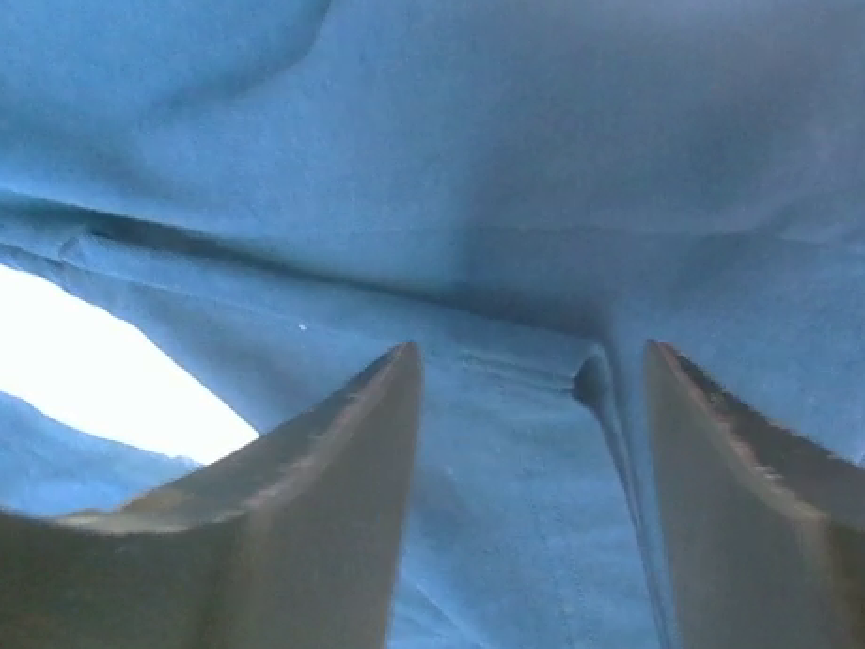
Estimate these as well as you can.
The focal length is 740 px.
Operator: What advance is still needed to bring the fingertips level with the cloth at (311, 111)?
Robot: Roughly 4.8 cm ahead of the tips.
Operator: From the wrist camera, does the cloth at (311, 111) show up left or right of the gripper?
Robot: I'd say left.
